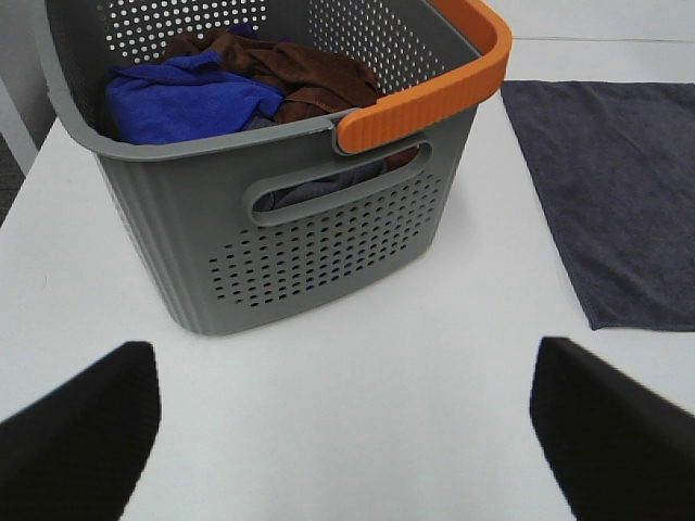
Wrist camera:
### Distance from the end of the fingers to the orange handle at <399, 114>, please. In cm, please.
The orange handle at <399, 114> is 19.1 centimetres away.

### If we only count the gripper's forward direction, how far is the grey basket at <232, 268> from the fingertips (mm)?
About 205 millimetres.

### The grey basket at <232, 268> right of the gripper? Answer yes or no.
No.

